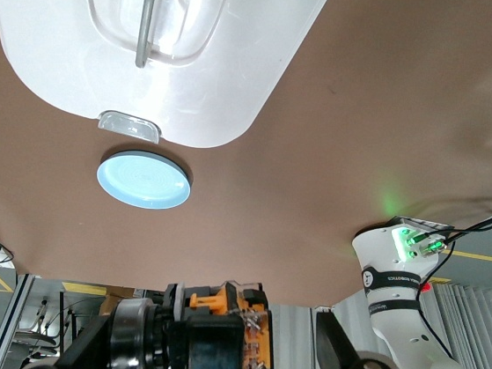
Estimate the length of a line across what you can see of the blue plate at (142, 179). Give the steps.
Real size ≈ 18.8 cm
Opposite edges: (97, 170), (190, 188)
Apparent size = √((190 - 97)² + (188 - 170)²) = 95 px
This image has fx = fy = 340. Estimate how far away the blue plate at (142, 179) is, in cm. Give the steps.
Distance from the camera = focal length × real size / apparent size = 340 × 18.8 / 95 = 67.3 cm
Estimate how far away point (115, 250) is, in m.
1.034
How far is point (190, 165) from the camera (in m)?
0.672
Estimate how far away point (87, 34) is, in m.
0.283
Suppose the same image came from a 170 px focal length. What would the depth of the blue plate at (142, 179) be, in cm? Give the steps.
Distance from the camera = focal length × real size / apparent size = 170 × 18.8 / 95 = 33.6 cm
